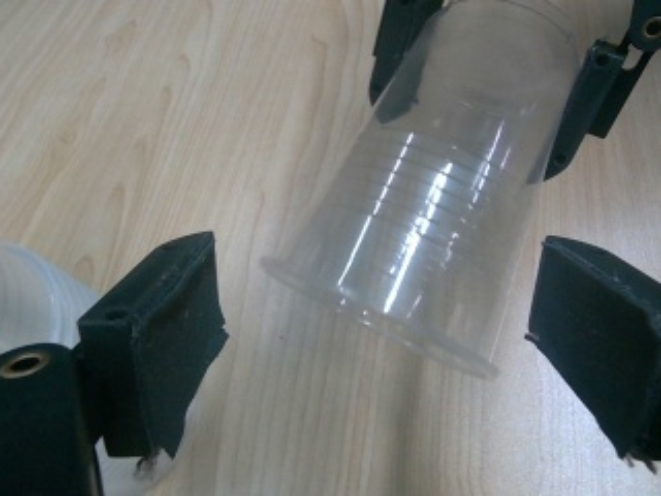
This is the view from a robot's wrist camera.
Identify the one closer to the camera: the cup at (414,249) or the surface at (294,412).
The cup at (414,249).

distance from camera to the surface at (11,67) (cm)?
Approximately 36.3 centimetres.

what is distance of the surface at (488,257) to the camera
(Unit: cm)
Approximately 11.7 centimetres.

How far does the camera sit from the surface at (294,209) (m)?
Approximately 0.240 metres.

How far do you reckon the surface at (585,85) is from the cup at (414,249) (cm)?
Approximately 6.3 centimetres.

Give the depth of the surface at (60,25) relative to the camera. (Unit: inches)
Approximately 15.0 inches.

